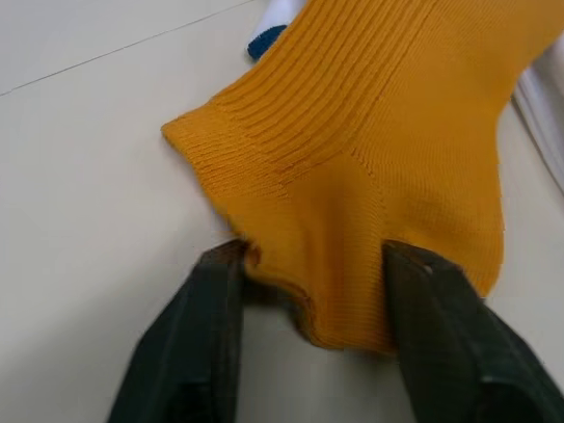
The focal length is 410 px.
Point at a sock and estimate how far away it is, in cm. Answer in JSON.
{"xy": [352, 143], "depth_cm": 10.3}
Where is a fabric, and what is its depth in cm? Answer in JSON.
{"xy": [562, 94], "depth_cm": 13.3}
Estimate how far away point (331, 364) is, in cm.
9.1
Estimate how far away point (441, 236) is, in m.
0.099
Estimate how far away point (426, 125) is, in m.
0.107
